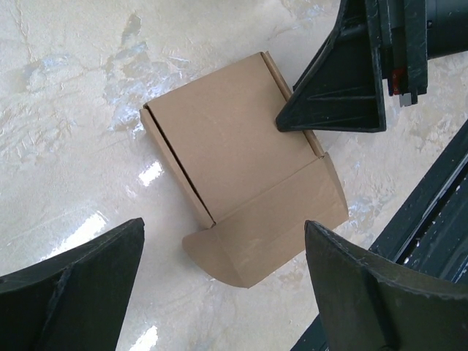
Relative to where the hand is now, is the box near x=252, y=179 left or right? Right.
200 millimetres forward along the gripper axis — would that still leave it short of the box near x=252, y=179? No.
